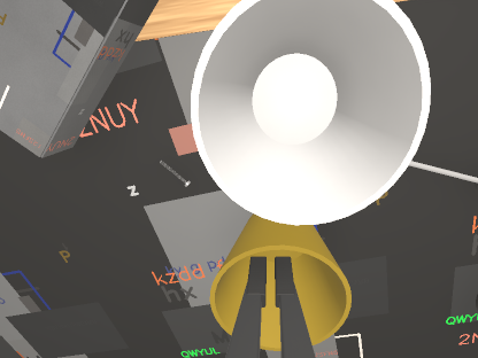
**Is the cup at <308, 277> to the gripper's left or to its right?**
right

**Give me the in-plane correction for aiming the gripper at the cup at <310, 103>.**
right by 1.1 in / up by 3.7 in

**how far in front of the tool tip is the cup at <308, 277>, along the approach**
1.2 in

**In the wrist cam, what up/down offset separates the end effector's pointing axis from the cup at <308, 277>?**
down by 1.4 in

